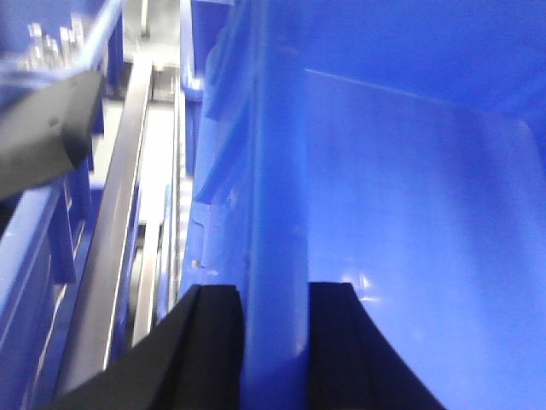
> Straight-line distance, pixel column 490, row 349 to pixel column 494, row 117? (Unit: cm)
Around 19.7 centimetres
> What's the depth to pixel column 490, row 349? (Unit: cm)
Around 28.9 centimetres
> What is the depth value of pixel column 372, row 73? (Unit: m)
Around 0.339 metres
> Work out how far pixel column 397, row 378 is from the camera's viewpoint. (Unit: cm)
Around 7.0 centimetres
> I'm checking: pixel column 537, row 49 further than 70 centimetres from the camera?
No
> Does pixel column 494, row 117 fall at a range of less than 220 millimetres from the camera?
No
